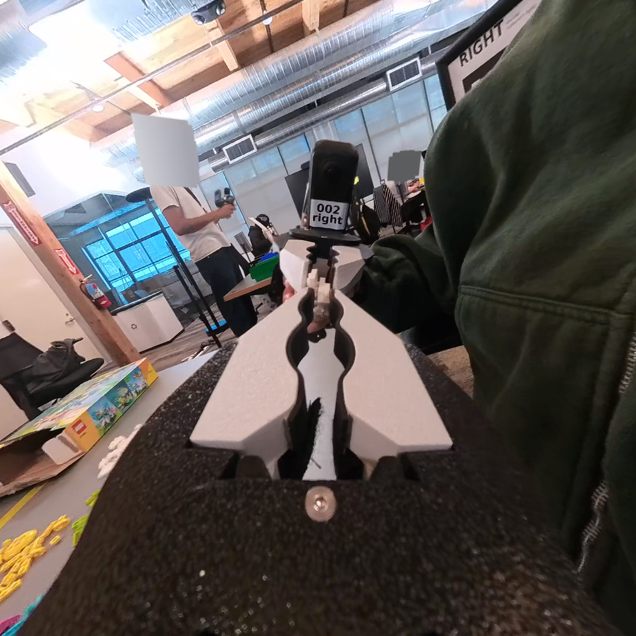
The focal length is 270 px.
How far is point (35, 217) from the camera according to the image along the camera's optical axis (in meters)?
2.853

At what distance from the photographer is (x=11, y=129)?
10.973 ft

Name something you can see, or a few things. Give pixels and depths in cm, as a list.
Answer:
- person [206,240]: 197.8 cm
- lego box [103,406]: 54.4 cm

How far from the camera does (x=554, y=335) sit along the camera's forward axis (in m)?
0.152

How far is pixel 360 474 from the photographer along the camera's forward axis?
0.782ft

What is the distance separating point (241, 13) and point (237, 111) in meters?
1.251

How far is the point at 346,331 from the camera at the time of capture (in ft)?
0.329

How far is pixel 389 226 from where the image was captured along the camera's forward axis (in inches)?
177.09

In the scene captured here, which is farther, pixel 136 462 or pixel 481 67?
pixel 481 67

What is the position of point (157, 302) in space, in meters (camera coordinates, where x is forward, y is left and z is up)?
(4.345, 2.619, 0.256)

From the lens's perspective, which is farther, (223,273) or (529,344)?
(223,273)

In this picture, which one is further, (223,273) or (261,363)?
(223,273)

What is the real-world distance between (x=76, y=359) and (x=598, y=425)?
11.827 ft

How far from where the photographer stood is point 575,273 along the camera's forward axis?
0.143 m

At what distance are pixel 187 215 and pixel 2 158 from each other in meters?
4.081

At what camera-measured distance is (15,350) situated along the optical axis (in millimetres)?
2471

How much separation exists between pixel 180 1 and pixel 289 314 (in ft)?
9.991

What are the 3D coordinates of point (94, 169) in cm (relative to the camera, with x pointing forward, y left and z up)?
(400.6, 335.9, 222.6)
